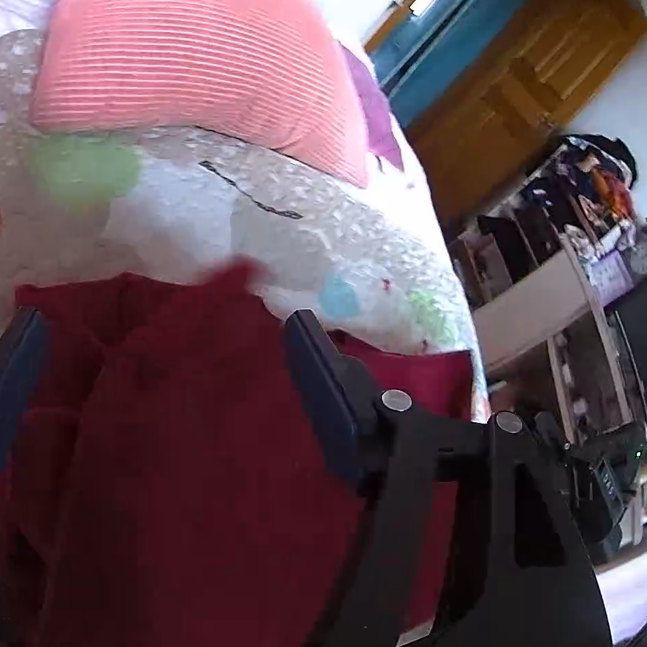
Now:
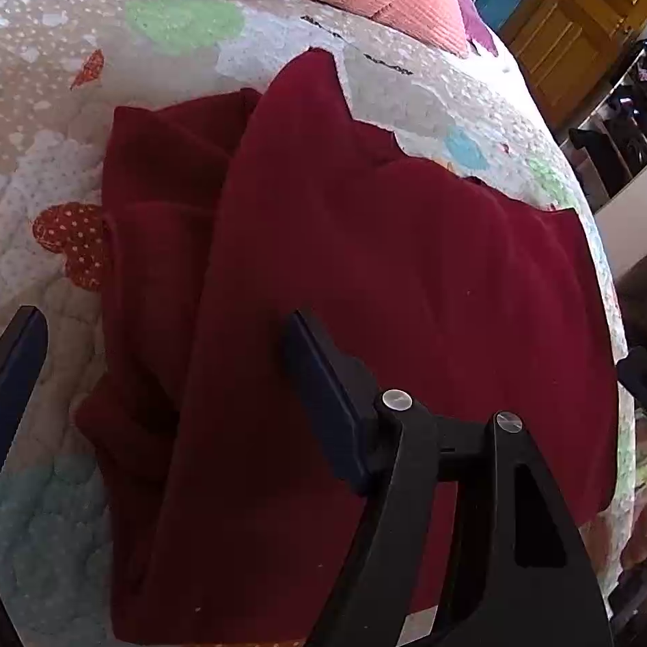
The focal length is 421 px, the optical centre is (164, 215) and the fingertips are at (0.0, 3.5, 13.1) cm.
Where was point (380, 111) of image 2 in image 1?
[258, 268]
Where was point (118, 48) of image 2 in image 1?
[16, 205]
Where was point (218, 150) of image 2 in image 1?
[96, 341]
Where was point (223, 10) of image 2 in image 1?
[122, 159]
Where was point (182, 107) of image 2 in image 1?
[66, 288]
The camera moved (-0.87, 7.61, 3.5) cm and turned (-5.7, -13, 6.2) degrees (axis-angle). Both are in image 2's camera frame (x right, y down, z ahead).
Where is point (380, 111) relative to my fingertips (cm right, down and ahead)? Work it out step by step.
Match in image 1: (258, 268)
Lens distortion: too large to triangulate
Depth ≈ 27.3 cm
Right of the camera ≈ 15.9 cm
Down from the camera ≈ -7.7 cm
Offset = (right, down, depth) − fingertips = (15.9, -7.7, 27.3) − (0.0, 3.5, 13.1) = (15.9, -11.2, 14.2) cm
Between the fingers? no
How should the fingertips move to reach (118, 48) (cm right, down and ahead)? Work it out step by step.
Match in image 1: (16, 205)
Lens distortion: too large to triangulate
Depth ≈ 24.1 cm
Right of the camera ≈ -2.8 cm
Down from the camera ≈ -10.2 cm
Offset = (right, down, depth) − fingertips = (-2.8, -10.2, 24.1) − (0.0, 3.5, 13.1) = (-2.8, -13.7, 11.0) cm
Between the fingers? no
